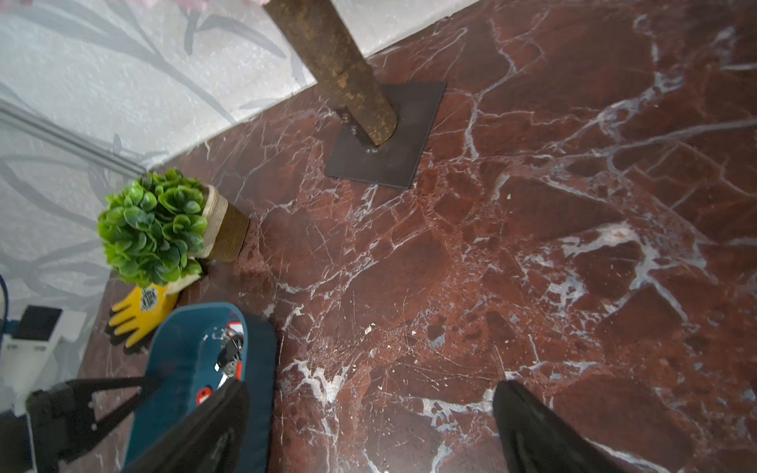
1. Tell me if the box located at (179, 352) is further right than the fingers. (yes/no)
no
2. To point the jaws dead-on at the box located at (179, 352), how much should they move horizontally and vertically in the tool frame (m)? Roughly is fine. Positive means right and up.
[-0.27, -0.21]
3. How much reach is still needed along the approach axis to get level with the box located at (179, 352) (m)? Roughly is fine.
0.20
